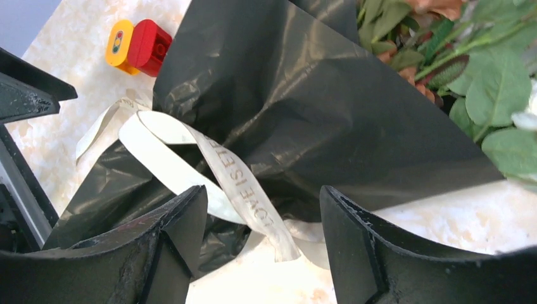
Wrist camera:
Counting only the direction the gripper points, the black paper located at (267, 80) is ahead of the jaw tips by 10.4 centimeters.
